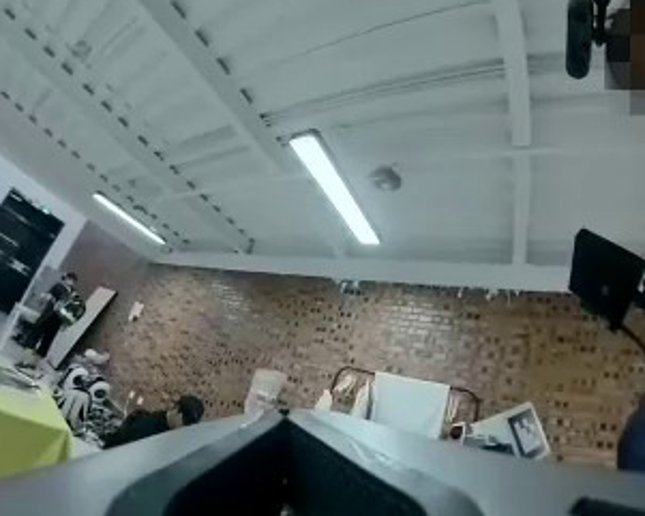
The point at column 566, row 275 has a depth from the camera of 245 cm.
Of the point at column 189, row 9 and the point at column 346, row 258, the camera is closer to the point at column 189, row 9.
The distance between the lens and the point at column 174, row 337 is 408 cm.
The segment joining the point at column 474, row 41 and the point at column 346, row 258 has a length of 242 cm.
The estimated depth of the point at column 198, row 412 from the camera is 205 cm.
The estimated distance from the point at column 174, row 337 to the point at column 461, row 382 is 352 cm.
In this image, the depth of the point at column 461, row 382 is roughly 242 cm.
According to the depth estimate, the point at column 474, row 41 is 147 cm from the camera.
